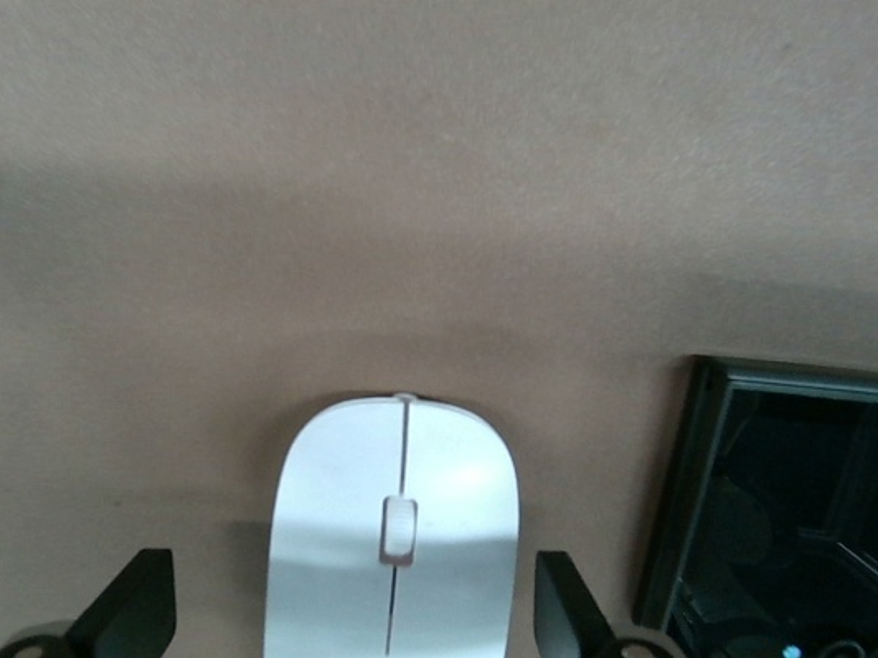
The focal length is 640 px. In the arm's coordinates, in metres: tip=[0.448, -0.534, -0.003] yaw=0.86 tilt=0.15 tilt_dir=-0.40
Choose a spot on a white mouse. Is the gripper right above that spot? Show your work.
White mouse: pixel (393, 584)
Spot straight below the gripper: (354, 593)
Gap right in the picture ≈ 0.009 m
Gap up in the picture ≈ 0.016 m
Picture right, in the arm's axes = (cos(yaw), sin(yaw)) = (cos(0.86), sin(0.86)) = (0.652, 0.758)
Picture up, in the arm's axes = (-sin(yaw), cos(yaw)) = (-0.758, 0.652)
Move = gap right × picture right + gap up × picture up = 0.009 × (0.652, 0.758) + 0.016 × (-0.758, 0.652) = (-0.006, 0.017) m
Goal = tip + move = (0.448, -0.534) + (-0.006, 0.017) = (0.442, -0.517) m
Distance to move = √((-0.006)² + 0.017²) = 0.018 m
Lined up (within 0.02 m)? 0.018 < 0.02, so yes
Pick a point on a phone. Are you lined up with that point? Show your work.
Phone: pixel (788, 518)
Spot straight below the gripper: (354, 593)
Gap right in the picture ≈ 0.107 m
Gap up in the picture ≈ 0.020 m
Picture right, in the arm's axes = (cos(yaw), sin(yaw)) = (cos(0.86), sin(0.86)) = (0.652, 0.758)
Picture up, in the arm's axes = (-sin(yaw), cos(yaw)) = (-0.758, 0.652)
Move = gap right × picture right + gap up × picture up = 0.107 × (0.652, 0.758) + 0.020 × (-0.758, 0.652) = (0.055, 0.094) m
Goal = tip + move = (0.448, -0.534) + (0.055, 0.094) = (0.503, -0.440) m
Distance to move = √(0.055² + 0.094²) = 0.109 m
Lined up (within 0.02 m)? 0.109 ≥ 0.02, so no
